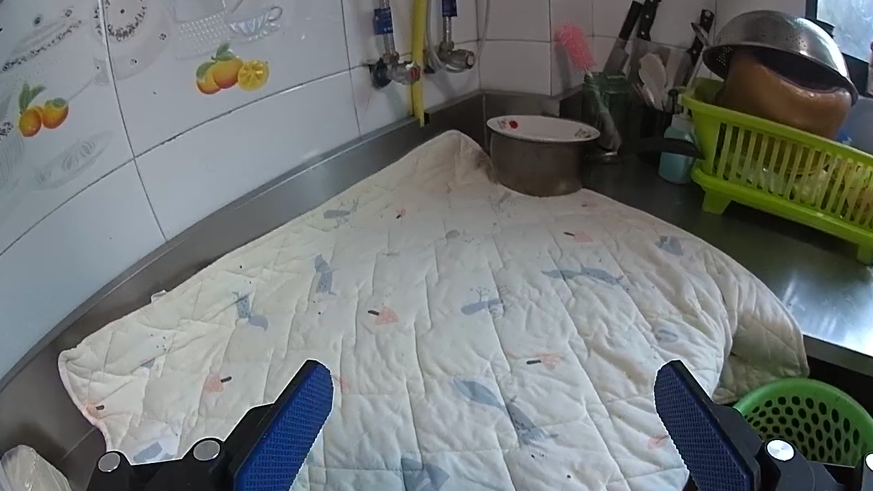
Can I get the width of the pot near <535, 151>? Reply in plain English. Roughly 14.2 centimeters.
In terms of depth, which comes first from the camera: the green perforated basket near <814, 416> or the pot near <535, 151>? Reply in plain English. The green perforated basket is nearer.
